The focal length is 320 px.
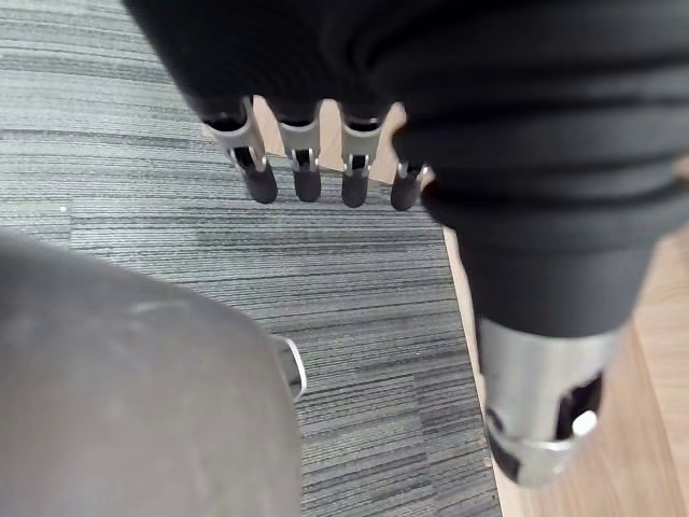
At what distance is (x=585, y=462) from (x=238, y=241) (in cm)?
65.7

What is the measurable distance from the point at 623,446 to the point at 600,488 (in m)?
0.09

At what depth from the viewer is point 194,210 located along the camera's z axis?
481mm

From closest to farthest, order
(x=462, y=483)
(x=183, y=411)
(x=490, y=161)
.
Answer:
1. (x=490, y=161)
2. (x=183, y=411)
3. (x=462, y=483)

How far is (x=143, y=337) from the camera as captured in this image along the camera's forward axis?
0.07 meters

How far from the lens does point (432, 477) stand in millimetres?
501

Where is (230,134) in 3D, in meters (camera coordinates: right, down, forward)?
(-0.041, -0.045, 0.110)

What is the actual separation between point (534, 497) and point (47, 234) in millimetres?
770

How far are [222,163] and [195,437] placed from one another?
1.703ft

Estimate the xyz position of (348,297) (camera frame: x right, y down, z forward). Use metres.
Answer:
(-0.009, 0.050, 0.527)

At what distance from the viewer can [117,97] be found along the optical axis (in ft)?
1.60

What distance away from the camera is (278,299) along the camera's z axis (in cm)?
48.9

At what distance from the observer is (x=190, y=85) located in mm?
70

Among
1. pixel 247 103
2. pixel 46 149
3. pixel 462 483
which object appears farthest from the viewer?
pixel 462 483

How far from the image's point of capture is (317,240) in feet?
1.75

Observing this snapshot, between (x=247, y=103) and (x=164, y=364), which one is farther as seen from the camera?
(x=247, y=103)

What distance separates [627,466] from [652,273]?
1.109 ft

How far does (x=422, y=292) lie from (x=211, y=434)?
530mm

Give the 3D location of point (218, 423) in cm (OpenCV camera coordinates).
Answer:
(-3.0, 3.4, 7.1)

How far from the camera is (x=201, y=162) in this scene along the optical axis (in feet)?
1.65

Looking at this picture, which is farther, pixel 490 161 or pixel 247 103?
pixel 247 103

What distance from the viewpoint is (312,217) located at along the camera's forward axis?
0.54 meters

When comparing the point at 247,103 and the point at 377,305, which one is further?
the point at 377,305
